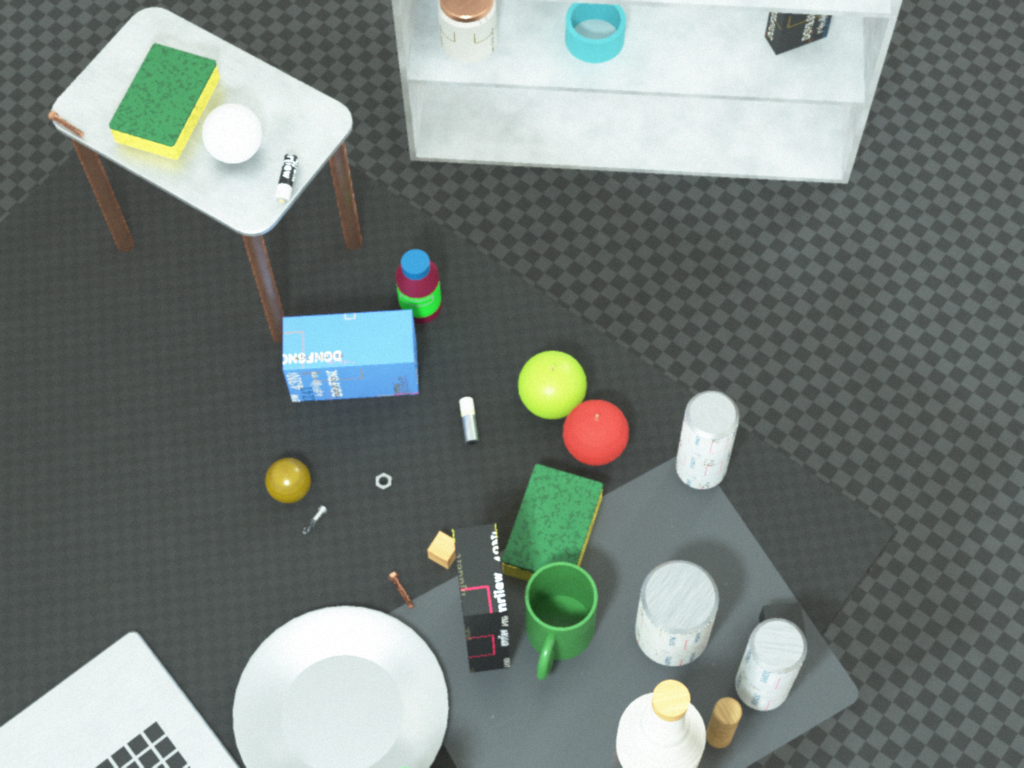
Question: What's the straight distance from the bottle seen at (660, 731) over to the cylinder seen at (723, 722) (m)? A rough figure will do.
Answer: They're about 0.2 m apart.

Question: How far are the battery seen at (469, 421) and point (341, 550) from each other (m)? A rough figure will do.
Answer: Around 0.2 m.

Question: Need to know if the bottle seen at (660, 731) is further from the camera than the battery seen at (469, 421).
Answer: No

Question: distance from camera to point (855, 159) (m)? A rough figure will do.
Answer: Looks like 2.8 m.

